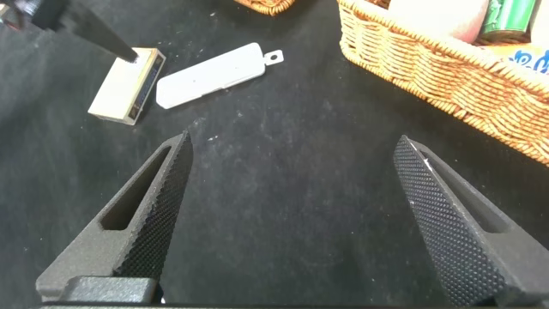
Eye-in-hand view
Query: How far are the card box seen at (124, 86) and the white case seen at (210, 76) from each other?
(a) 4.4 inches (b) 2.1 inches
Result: a
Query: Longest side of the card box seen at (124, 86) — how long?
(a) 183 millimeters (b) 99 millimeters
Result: b
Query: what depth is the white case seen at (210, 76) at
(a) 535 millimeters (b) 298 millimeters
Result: b
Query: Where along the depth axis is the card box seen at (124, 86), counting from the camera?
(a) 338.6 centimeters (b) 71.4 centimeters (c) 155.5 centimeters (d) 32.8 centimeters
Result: d
